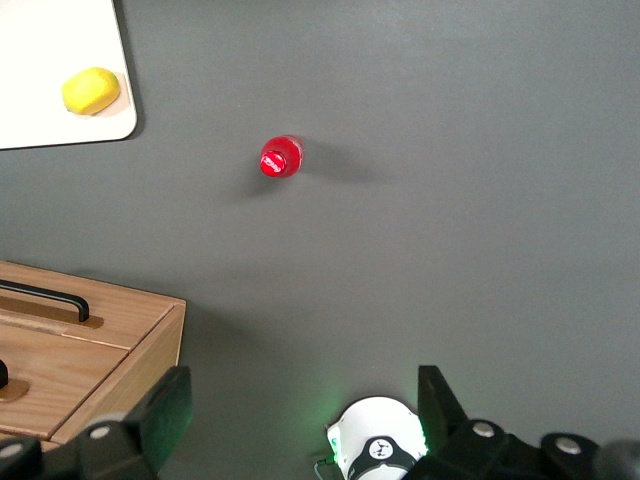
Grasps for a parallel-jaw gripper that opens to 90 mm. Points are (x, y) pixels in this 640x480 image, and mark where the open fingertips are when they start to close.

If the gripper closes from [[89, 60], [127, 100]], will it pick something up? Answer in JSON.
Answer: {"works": true}

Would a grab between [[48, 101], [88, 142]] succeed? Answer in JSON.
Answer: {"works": false, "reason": "misses"}

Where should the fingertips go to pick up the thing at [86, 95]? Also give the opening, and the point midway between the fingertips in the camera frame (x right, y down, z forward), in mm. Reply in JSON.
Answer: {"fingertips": [[76, 66], [112, 118]], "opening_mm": 79, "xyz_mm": [-323, -208, 538]}

